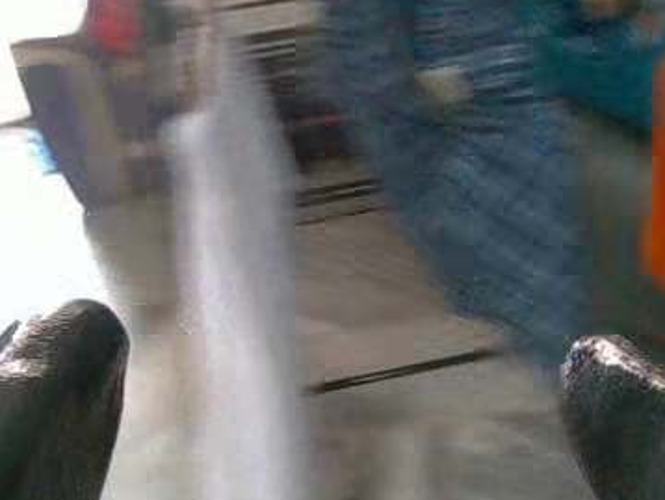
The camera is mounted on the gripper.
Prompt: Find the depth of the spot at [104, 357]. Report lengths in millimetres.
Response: 84 mm

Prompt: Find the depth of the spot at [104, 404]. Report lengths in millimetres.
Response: 83 mm

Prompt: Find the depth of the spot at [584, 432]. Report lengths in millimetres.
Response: 95 mm

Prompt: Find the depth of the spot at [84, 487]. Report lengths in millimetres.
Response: 78 mm

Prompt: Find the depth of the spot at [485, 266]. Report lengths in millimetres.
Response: 726 mm

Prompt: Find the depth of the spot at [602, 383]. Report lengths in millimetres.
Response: 91 mm

